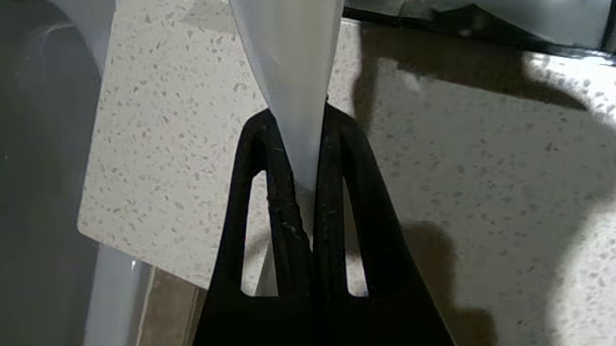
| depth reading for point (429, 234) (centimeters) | 29.1 |
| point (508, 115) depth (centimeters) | 27.2 |
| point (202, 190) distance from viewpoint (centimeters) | 33.3 |
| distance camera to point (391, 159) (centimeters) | 29.2 |
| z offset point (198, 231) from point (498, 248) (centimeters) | 5.7 |
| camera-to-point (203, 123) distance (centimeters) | 32.6 |
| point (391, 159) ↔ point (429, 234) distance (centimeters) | 4.3 |
